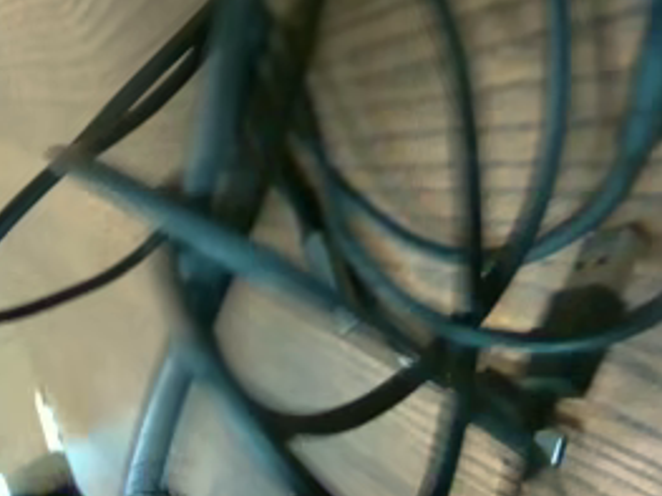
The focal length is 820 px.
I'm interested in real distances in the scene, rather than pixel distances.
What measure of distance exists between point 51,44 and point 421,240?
0.27 metres

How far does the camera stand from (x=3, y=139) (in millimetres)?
570

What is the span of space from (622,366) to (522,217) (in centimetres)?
3.4

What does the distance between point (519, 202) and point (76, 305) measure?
44.3 cm

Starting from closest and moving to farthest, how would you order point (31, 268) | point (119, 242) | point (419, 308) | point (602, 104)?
point (602, 104) < point (419, 308) < point (119, 242) < point (31, 268)

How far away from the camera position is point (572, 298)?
0.16 meters

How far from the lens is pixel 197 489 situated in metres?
0.43

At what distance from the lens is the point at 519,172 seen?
0.17 metres

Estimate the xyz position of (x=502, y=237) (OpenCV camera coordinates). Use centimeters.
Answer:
(3.5, -0.2, 17.5)

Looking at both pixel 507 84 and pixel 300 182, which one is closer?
pixel 507 84

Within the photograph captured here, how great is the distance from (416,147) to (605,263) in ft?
0.17

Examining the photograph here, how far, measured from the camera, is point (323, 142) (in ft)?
0.72

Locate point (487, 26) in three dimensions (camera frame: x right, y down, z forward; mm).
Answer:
(29, -42, 159)

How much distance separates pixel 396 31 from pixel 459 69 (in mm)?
21

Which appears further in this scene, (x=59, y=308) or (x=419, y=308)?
(x=59, y=308)

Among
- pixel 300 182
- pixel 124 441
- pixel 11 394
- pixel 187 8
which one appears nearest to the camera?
pixel 300 182

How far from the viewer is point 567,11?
143 mm

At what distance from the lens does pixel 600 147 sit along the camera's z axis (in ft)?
0.48

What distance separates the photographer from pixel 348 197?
0.22 metres

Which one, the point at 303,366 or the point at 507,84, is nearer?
the point at 507,84

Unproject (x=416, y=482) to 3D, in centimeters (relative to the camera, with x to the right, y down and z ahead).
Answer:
(2.4, 6.8, 24.3)

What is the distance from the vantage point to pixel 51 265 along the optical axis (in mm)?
575
